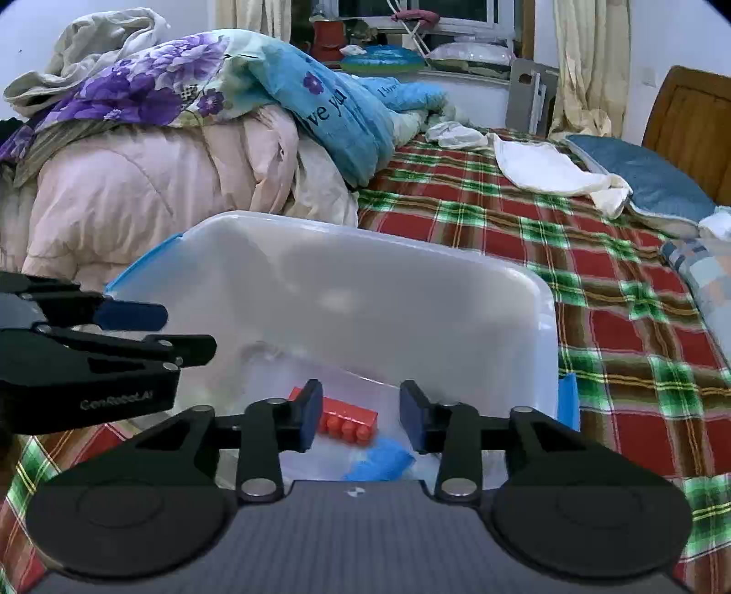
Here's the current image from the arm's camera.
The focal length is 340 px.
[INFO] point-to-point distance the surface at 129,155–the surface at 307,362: 36.2 centimetres
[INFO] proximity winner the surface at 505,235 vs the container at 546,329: the container at 546,329
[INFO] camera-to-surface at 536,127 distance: 153.8 centimetres
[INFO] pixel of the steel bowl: steel bowl not found
